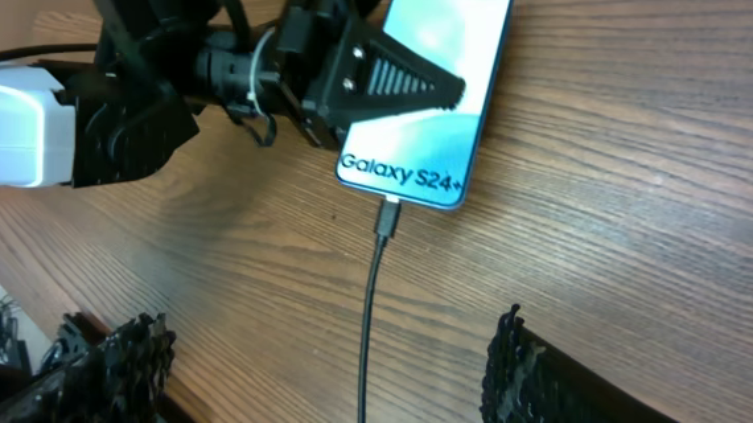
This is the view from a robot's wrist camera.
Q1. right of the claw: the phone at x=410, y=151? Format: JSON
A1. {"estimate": true}

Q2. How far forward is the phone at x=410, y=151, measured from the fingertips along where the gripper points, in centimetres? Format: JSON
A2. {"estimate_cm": 15.5}

